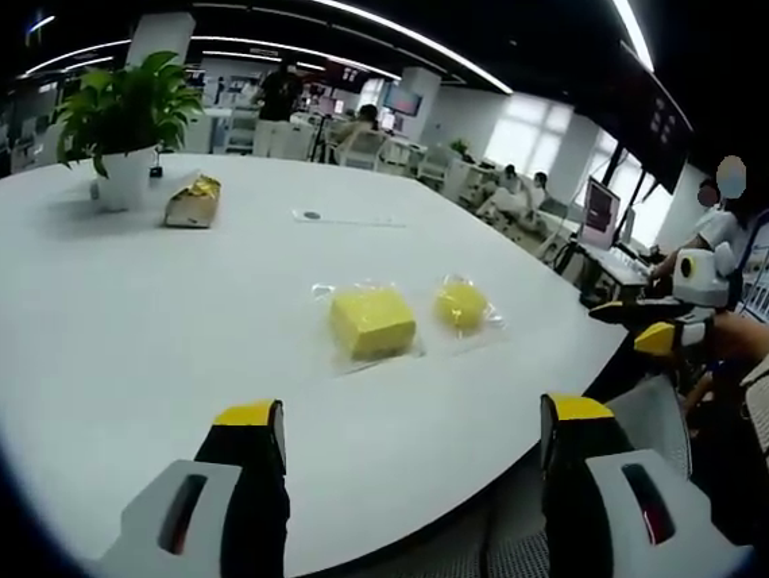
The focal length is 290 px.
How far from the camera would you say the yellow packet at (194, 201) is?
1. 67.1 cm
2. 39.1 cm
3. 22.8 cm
2.
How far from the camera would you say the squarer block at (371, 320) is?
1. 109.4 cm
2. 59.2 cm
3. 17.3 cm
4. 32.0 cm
4.
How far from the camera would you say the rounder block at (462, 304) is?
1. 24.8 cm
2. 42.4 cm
2.
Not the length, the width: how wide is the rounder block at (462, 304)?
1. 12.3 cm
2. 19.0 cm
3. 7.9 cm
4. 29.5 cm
3.
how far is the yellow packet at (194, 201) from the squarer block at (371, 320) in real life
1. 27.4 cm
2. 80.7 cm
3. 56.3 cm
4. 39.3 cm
4.
